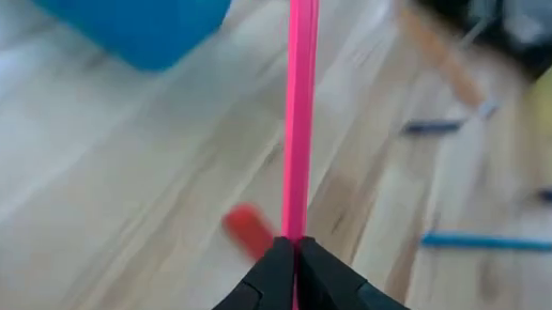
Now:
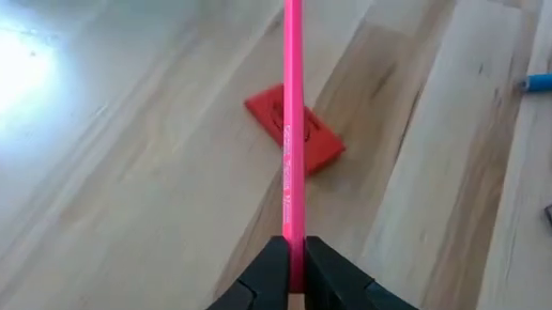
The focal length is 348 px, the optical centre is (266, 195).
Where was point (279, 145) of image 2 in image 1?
hidden
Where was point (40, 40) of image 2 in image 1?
[80, 127]
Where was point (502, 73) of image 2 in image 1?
[408, 228]
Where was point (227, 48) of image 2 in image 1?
[235, 171]
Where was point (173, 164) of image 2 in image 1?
[193, 264]
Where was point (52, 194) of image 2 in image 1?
[92, 277]
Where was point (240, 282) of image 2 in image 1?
on the gripper
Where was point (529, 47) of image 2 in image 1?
[423, 212]
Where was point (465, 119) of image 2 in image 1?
[385, 258]
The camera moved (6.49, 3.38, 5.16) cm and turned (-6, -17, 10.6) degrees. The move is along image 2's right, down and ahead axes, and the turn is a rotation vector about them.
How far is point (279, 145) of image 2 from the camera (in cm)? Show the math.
In image 1: hidden, so can't triangulate
Depth ≈ 15.6 cm
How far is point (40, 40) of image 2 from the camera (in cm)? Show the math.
In image 1: (80, 127)
Lens distortion: small
Corrected for the turn = (80, 127) rotated by (6, 17, -10.6) degrees = (184, 121)
Disparity in x = 184 - 40 = 144 px
Pixels from centre = 184 - 266 = -82 px
Depth = (focal length × move right - pixels from centre × move ahead) / disparity = (348 × 6.49 - (-82) × 5.16) / 144 = (2258.52 - (-423.12)) / 144 = 2681.64 / 144 = 18.6 cm
